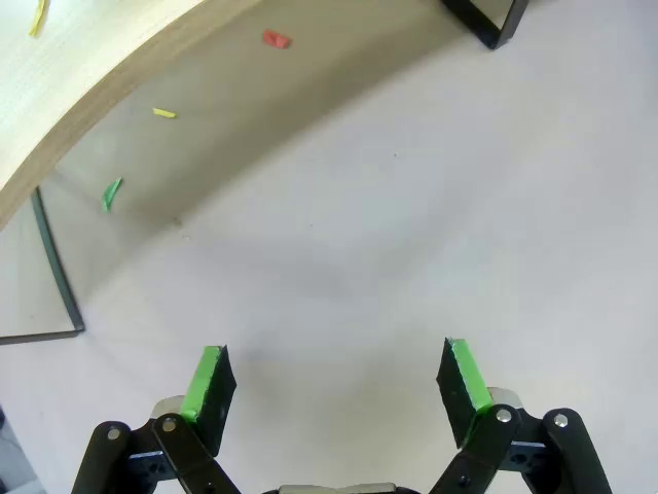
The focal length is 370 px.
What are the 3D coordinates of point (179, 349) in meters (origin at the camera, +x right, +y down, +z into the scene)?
(-0.107, 0.069, 0.247)

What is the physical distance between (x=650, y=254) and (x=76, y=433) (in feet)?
1.655

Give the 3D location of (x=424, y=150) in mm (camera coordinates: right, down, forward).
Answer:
(63, -68, 237)

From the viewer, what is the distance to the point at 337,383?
0.232m

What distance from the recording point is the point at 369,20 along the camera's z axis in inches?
9.81

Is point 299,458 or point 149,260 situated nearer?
point 299,458

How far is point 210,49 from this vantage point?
0.864 feet

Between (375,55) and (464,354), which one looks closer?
(464,354)

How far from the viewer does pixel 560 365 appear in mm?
214

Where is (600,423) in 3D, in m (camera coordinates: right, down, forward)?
(0.204, 0.128, 0.205)

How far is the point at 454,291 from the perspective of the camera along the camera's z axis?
22.8cm

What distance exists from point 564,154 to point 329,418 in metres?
0.247

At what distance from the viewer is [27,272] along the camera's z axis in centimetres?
27.1

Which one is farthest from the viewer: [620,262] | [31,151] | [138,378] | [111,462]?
[138,378]

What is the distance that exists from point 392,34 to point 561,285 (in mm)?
219

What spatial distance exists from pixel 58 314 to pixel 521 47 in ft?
1.457

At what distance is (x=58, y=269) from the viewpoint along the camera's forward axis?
266 mm

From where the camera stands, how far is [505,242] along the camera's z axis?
0.226 meters

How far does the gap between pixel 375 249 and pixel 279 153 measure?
0.093 meters

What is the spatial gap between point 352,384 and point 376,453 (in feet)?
0.174

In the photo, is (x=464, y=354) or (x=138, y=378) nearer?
(x=464, y=354)

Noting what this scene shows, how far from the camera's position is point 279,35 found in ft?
0.842

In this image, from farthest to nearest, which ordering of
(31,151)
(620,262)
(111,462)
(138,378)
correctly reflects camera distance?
1. (138,378)
2. (620,262)
3. (31,151)
4. (111,462)
